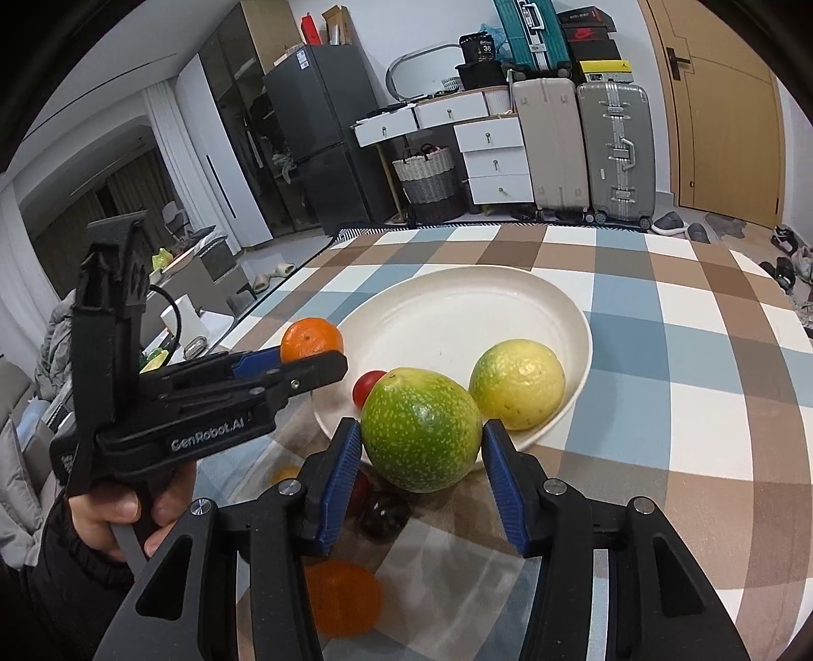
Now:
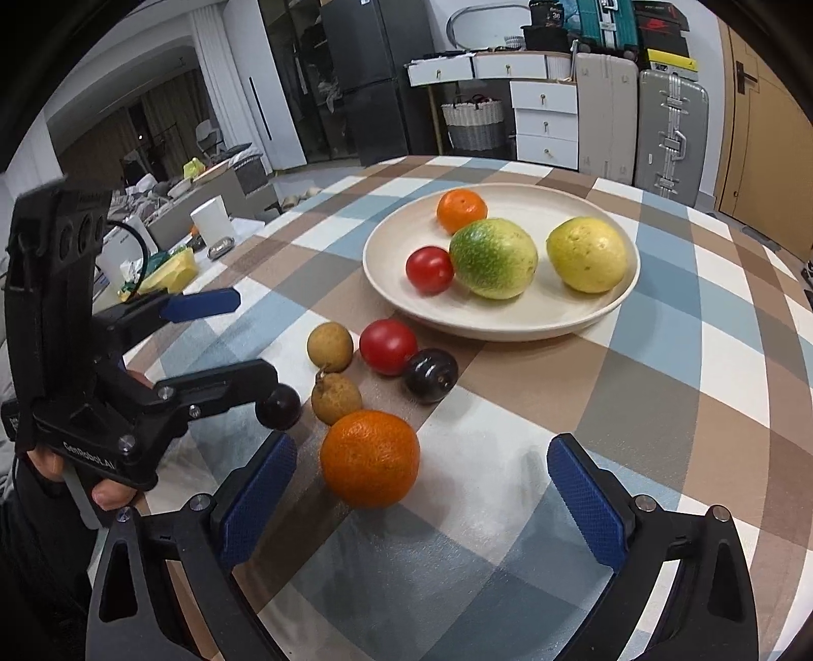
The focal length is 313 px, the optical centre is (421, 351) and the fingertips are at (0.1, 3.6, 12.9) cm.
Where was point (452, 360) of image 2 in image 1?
[402, 501]
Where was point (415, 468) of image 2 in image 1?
[377, 606]
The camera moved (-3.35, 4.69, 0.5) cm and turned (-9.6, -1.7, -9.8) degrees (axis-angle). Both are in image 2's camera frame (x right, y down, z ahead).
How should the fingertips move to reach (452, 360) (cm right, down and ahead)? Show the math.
Same point in image 1: (402, 501)
Lens distortion: too large to triangulate
Estimated depth ~ 16.5 cm
Right of the camera = (x - centre x) * depth / focal length = (452 - 421) * 16.5 / 313 = 1.6 cm
Down from the camera = (y - centre y) * depth / focal length = (360 - 351) * 16.5 / 313 = 0.5 cm
From the fingertips = (right, down, depth) - fingertips = (1.6, 0.5, 16.5) - (0.1, 3.6, 12.9) = (1.5, -3.1, 3.6) cm
If I closed now, would that point be between the fingertips? no
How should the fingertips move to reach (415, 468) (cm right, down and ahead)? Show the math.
Same point in image 1: (377, 606)
Lens distortion: too large to triangulate
Estimated depth ~ 12.7 cm
Right of the camera ~ -0.2 cm
Down from the camera ~ 5.0 cm
From the fingertips = (right, down, depth) - fingertips = (-0.2, 5.0, 12.7) - (0.1, 3.6, 12.9) = (-0.3, 1.4, -0.2) cm
If I closed now, would that point be between the fingertips? maybe
